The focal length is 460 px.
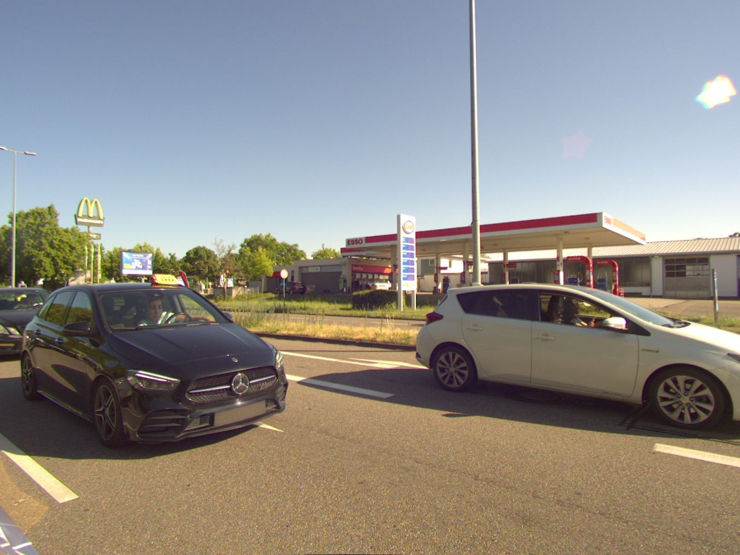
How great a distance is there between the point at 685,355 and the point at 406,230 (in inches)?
1073

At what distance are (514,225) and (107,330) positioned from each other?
111 ft

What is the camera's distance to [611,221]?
33.1 meters

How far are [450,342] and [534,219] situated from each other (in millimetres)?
30372

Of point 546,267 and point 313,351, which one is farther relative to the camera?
point 546,267

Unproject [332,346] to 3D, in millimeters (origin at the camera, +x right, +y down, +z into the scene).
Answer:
(-917, 1602, 11052)

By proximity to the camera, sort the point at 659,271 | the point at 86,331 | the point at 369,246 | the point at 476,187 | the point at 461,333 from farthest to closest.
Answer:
the point at 659,271
the point at 369,246
the point at 476,187
the point at 461,333
the point at 86,331

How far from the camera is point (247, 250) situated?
255ft

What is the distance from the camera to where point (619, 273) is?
42.0m

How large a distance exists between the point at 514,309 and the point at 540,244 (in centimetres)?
4090

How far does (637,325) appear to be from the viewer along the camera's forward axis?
514 cm

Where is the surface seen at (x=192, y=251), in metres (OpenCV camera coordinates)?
(-28.14, -4.06, 71.94)

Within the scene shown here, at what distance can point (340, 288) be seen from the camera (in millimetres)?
54015

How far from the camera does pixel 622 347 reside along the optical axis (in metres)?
5.05

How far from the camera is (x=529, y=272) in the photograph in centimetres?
5787

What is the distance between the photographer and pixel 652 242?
58.6 m

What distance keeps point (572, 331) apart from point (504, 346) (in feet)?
2.64

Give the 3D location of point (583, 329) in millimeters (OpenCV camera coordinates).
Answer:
(2418, 567, 5350)

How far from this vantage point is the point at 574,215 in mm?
32504

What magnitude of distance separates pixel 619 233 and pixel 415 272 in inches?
622

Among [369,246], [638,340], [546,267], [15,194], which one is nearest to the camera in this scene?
[638,340]

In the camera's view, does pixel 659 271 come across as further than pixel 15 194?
Yes

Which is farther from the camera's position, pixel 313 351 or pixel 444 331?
pixel 313 351
